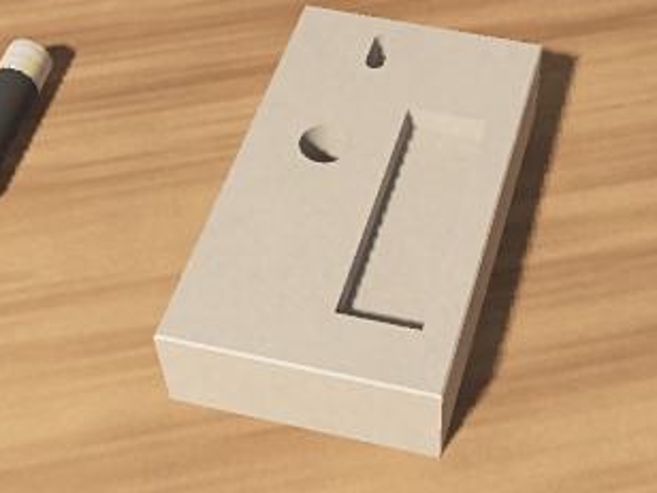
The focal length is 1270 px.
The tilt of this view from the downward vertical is 40°.
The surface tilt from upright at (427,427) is 0°.
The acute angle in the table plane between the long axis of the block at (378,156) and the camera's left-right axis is 74°.
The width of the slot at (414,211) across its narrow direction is 17 millimetres.
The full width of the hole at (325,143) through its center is 11 millimetres.
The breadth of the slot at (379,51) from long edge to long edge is 4 millimetres.
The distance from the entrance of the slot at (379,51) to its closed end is 7 millimetres.
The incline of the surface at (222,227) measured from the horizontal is 0°.
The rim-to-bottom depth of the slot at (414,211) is 5 millimetres.
